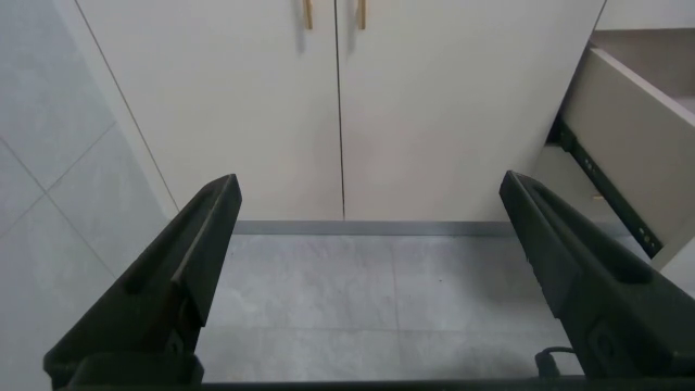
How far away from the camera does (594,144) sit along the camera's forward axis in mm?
603

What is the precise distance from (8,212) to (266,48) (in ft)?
1.435

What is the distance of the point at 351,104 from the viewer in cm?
66.6

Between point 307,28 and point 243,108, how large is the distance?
20.2 centimetres

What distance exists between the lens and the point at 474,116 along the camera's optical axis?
682mm

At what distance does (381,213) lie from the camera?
2.891ft

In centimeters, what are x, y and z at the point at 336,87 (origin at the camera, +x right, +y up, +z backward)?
(-2.0, 20.3, -64.2)

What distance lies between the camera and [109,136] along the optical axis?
0.660 m

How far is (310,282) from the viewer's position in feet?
2.983

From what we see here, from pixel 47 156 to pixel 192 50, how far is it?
277mm

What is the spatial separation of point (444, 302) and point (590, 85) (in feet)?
1.815

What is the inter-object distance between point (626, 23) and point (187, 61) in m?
0.731

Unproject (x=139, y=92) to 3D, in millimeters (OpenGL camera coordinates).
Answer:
(-385, 196, -647)

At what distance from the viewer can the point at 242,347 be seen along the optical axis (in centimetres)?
79.9

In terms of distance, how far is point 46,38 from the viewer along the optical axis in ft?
1.718

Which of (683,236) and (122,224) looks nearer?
(683,236)

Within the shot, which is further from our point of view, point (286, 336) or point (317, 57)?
point (286, 336)

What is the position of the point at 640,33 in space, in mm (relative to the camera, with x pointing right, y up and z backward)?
(488, 276, -579)

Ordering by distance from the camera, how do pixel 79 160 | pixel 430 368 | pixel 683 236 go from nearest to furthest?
pixel 683 236, pixel 79 160, pixel 430 368

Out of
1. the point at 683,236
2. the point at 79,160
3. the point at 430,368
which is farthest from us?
the point at 430,368

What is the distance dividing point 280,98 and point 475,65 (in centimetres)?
35.2

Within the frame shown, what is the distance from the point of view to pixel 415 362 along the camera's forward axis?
2.534ft
